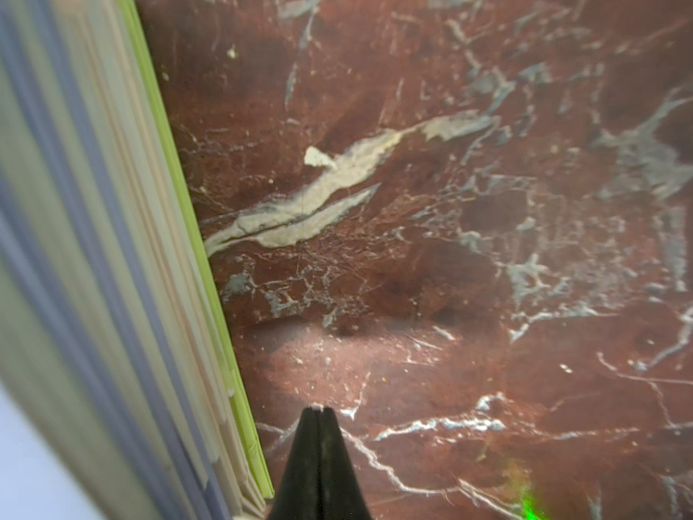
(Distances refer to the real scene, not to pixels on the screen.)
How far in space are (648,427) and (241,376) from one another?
0.18 metres

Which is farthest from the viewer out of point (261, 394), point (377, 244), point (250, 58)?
point (261, 394)

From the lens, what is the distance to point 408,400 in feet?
0.45

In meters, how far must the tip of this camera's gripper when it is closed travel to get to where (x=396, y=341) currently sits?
0.05

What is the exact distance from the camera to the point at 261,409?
5.46 inches

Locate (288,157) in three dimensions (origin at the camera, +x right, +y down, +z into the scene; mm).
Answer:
(-20, -33, 98)

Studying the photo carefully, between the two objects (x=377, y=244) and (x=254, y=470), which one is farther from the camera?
(x=254, y=470)

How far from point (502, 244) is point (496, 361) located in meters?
0.05

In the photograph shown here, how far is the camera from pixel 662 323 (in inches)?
4.76

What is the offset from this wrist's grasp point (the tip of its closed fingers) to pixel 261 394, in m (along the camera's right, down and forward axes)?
(-0.031, 0.010, 0.040)

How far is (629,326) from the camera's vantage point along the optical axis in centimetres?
12.1

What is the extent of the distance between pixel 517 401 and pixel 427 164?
0.10m

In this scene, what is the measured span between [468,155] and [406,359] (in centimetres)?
7.8

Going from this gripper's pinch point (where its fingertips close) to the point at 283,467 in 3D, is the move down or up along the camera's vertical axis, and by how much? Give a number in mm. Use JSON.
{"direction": "down", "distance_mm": 53}

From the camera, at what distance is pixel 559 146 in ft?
0.32

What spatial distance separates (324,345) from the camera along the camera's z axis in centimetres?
12.5

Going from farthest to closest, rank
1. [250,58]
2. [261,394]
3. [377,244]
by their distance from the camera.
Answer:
[261,394] > [377,244] > [250,58]

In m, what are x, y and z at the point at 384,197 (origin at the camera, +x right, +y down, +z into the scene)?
(0.013, -0.020, 0.103)

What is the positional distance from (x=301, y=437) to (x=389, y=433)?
79 millimetres

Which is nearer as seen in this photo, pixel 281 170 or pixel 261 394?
pixel 281 170

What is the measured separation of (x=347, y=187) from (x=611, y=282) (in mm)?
99

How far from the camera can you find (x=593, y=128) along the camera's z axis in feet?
0.32

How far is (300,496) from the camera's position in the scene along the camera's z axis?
0.06 m

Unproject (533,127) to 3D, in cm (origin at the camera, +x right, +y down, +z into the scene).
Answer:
(5.7, -3.8, 9.6)

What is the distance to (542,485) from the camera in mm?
154

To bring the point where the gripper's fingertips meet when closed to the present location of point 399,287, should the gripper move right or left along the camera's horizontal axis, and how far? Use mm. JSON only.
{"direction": "right", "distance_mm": 30}
